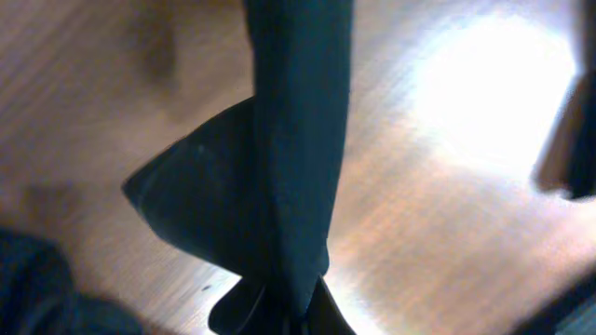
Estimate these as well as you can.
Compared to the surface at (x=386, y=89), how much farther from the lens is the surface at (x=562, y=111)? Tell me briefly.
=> 3.6 centimeters farther.
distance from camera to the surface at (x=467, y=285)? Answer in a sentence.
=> The camera is 30.9 centimeters from the surface at (x=467, y=285).
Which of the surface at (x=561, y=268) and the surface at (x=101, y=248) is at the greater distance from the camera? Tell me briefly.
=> Looks like the surface at (x=561, y=268).
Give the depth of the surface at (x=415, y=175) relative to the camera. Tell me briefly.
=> Estimated at 25.2 centimeters.
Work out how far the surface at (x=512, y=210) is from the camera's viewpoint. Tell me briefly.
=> Roughly 28.6 centimeters from the viewpoint.
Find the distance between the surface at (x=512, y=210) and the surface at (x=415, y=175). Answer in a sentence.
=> The distance is about 11.7 centimeters.
